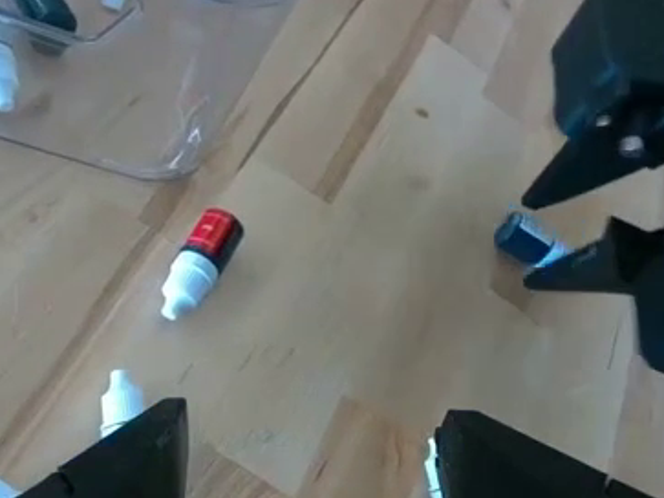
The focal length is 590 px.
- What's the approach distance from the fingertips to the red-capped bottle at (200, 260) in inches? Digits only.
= 4.9
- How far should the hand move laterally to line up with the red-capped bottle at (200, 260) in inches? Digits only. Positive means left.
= 1.4
